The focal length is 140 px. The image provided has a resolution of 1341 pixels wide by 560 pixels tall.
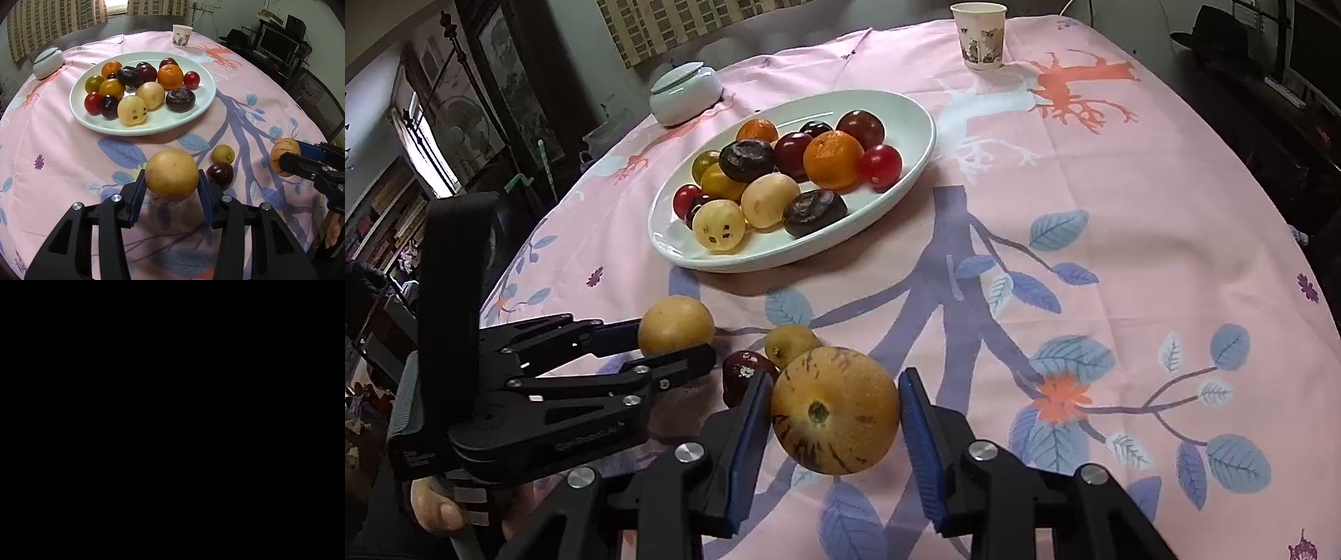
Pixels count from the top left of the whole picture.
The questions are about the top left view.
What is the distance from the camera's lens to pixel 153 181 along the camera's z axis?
0.101m

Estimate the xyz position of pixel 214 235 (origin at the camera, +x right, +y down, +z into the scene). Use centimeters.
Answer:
(4.3, 9.8, 10.9)

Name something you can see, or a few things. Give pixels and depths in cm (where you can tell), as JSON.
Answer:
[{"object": "dark red plum", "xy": [220, 175], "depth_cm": 12.9}, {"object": "lidded white jar", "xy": [48, 62]}, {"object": "paper cup", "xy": [182, 36], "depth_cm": 36.9}, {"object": "pink tablecloth", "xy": [49, 138]}, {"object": "round golden-brown fruit", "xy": [172, 175], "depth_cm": 9.8}, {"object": "small yellow-green fruit", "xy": [223, 153], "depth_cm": 14.6}]

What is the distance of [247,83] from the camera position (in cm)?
27.8

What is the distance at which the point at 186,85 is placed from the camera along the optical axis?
0.229 m

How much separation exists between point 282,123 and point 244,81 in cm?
14.2

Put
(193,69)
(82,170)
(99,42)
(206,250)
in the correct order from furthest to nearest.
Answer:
(99,42)
(193,69)
(82,170)
(206,250)

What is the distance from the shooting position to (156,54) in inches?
11.12

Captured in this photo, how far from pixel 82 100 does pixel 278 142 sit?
282 millimetres

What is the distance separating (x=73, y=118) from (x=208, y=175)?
0.225m

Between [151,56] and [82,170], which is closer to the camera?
[82,170]

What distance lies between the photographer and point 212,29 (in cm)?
95.6

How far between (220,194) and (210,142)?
0.102m

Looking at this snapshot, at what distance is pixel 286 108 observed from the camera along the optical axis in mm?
250

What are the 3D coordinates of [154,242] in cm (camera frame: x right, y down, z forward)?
(-1.7, 9.7, 10.2)

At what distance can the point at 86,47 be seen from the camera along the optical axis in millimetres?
415

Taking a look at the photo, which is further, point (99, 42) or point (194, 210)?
point (99, 42)

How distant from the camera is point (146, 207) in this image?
123 millimetres
